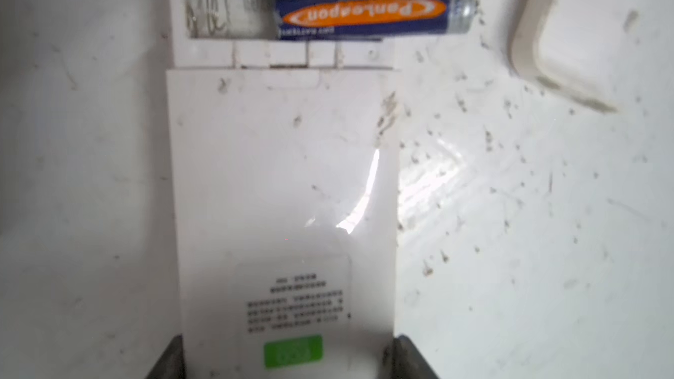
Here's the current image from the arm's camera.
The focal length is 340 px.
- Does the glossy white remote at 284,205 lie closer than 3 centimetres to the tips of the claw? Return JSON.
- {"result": false}
